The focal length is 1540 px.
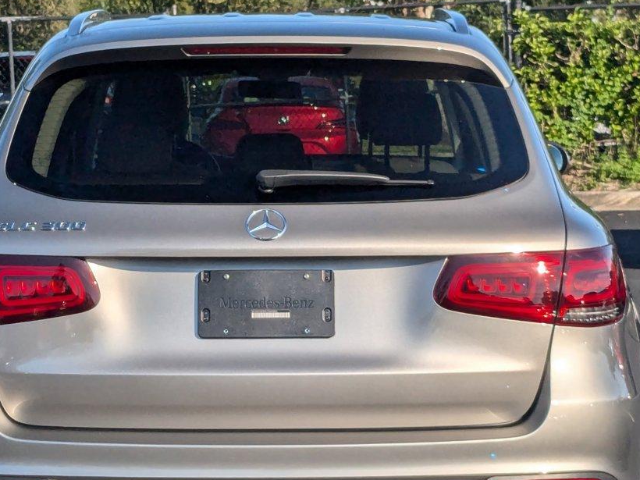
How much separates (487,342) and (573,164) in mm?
14275

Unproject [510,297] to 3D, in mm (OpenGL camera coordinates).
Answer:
(446, -135, -3617)

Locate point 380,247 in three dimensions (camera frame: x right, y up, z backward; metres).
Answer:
(0.14, -0.02, -3.56)

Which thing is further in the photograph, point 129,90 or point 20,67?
point 20,67

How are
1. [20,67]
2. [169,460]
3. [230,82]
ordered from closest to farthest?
[169,460] < [230,82] < [20,67]

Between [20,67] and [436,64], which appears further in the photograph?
[20,67]

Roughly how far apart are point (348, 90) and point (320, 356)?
2.81 feet

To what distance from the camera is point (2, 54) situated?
2043cm

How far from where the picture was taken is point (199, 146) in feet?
13.4

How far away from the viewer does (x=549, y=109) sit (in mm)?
17749

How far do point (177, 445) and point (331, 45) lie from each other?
112 cm

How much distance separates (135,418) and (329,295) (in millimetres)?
533

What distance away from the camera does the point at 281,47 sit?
13.0ft

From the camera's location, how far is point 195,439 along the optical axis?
139 inches

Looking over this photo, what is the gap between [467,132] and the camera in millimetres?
3907

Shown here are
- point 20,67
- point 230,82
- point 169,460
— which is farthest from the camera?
point 20,67

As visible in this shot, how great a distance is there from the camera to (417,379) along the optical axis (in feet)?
11.6

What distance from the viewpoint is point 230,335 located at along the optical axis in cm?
356

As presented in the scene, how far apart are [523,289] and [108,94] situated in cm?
119

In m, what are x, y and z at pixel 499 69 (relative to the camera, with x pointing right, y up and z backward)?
(0.47, 0.44, -4.09)

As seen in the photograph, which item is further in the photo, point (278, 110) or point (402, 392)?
point (278, 110)

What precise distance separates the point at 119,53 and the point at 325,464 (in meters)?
1.23

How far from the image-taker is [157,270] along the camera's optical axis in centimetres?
357
